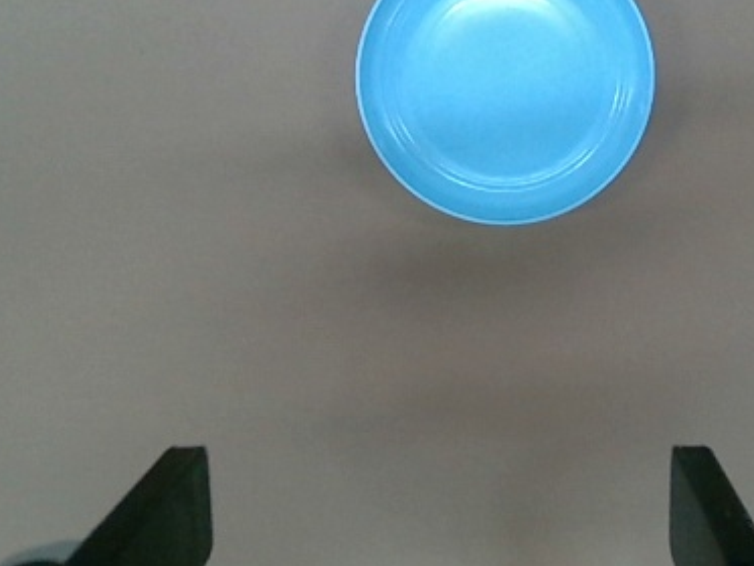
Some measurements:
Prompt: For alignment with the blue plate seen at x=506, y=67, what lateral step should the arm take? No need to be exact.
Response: right by 2 cm

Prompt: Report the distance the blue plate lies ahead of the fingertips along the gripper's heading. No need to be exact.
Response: 38 cm

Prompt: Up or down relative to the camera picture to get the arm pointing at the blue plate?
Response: up

